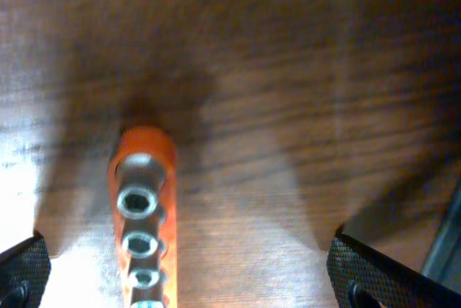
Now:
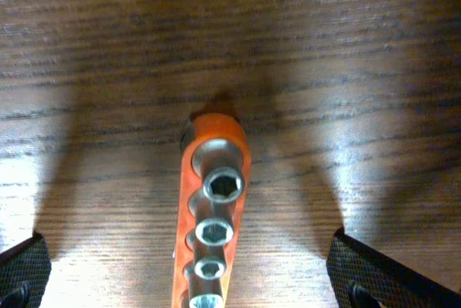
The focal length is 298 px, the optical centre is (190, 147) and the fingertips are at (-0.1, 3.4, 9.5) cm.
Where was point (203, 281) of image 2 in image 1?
[141, 289]
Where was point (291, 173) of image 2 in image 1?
[227, 181]
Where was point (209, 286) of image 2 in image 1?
[148, 293]
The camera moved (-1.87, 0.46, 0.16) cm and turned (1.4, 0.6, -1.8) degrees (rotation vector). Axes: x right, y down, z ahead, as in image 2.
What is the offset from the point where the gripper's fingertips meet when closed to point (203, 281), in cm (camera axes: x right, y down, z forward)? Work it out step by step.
Same point in image 1: (141, 289)
Lens distortion: small
With the camera's turn undone = (141, 289) rotated by (-1.4, -0.6, 1.8) degrees = (133, 297)
Parallax in x = 133 - 203 = -70 px
Pixels from centre = 133 - 190 = -57 px
Depth = (focal length · move right - pixels from centre · move ahead) / parallax = (298 · (-1.87) - (-57) · 0.16) / (-70) = (-557.26 - (-9.12)) / (-70) = -548.14 / (-70) = 7.8 cm
Right of the camera = (x - centre x) · depth / focal length = (203 - 190) · 7.8 / 298 = 0.3 cm
Down from the camera = (y - centre y) · depth / focal length = (281 - 147) · 7.8 / 298 = 3.5 cm
Offset = (right, down, depth) - fingertips = (0.3, 3.5, 7.8) - (-0.1, 3.4, 9.5) = (0.4, 0.1, -1.7) cm
Between the fingers? yes
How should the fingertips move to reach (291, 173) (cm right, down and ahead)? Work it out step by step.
Same point in image 1: (227, 181)
Lens distortion: small
With the camera's turn undone = (227, 181) rotated by (-1.4, -0.6, 1.8) degrees = (223, 189)
Parallax in x = 223 - 291 = -68 px
Pixels from centre = 223 - 190 = 33 px
Depth = (focal length · move right - pixels from centre · move ahead) / parallax = (298 · (-1.87) - 33 · 0.16) / (-68) = (-557.26 - 5.28) / (-68) = -562.54 / (-68) = 8.3 cm
Right of the camera = (x - centre x) · depth / focal length = (291 - 190) · 8.3 / 298 = 2.8 cm
Down from the camera = (y - centre y) · depth / focal length = (173 - 147) · 8.3 / 298 = 0.7 cm
Offset = (right, down, depth) - fingertips = (2.8, 0.7, 8.3) - (-0.1, 3.4, 9.5) = (2.9, -2.7, -1.2) cm
Between the fingers? no
